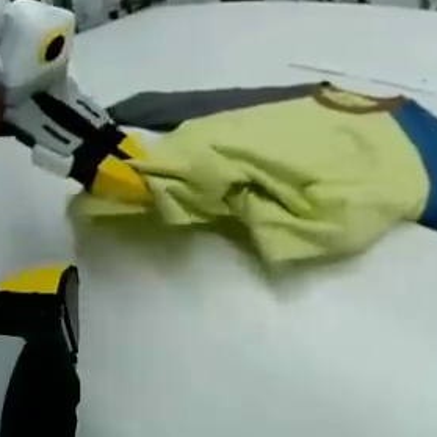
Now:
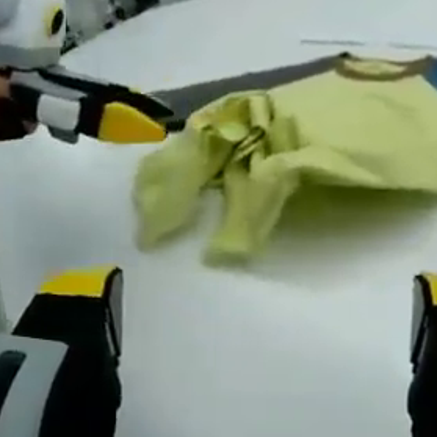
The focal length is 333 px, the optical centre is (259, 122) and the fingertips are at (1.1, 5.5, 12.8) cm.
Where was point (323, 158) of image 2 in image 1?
[287, 180]
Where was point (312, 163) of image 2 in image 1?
[276, 184]
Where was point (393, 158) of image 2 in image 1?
[348, 187]
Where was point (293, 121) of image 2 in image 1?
[267, 141]
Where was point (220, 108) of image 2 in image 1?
[203, 121]
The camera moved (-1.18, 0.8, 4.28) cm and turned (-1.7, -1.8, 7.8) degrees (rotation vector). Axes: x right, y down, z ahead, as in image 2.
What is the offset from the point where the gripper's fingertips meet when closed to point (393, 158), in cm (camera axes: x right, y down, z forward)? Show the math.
Match in image 1: (348, 187)
Lens distortion: too large to triangulate
Depth ≈ 21.2 cm
Right of the camera ≈ 9.1 cm
Down from the camera ≈ 2.5 cm
From the fingertips = (right, down, depth) − fingertips = (9.1, 2.5, 21.2) − (1.1, 5.5, 12.8) = (8.0, -3.0, 8.4) cm
Between the fingers? no
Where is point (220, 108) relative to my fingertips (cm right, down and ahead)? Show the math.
Match in image 1: (203, 121)
Lens distortion: small
With the camera's turn undone = (203, 121) rotated by (1.7, 1.8, -7.8) degrees = (213, 118)
Shift in y = 118 − 108 = 10 px
Pixels from centre = 118 − 122 = -4 px
Depth = (focal length × move down − pixels from centre × move ahead) / shift = (333 × 0.8 − (-4) × 4.28) / 10 = (266.4 − (-17.12)) / 10 = 283.52 / 10 = 28.4 cm
Right of the camera = (x − centre x) × depth / focal length = (220 − 259) × 28.4 / 333 = -3.3 cm
Down from the camera = (y − centre y) × depth / focal length = (108 − 122) × 28.4 / 333 = -1.2 cm
From the fingertips = (right, down, depth) − fingertips = (-3.3, -1.2, 28.4) − (1.1, 5.5, 12.8) = (-4.4, -6.7, 15.6) cm
Between the fingers? no
